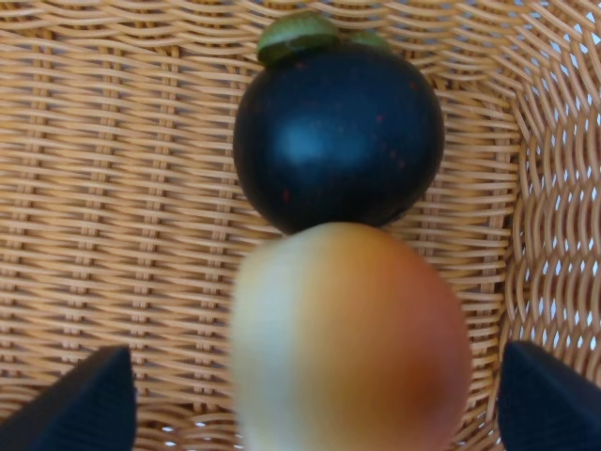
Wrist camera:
Q1. What is the forward (approach-axis) distance from the jaw tips to the tan basket located at (95, 188)? Answer in a sentence.
A1. In the gripper's forward direction, the gap from the tips to the tan basket located at (95, 188) measures 10.2 cm.

Q2. Does the end effector need a leftward or rightward shift to align with the tan basket located at (95, 188)? Answer in a sentence.
A2. In the photo, the tan basket located at (95, 188) is found to the left of the gripper.

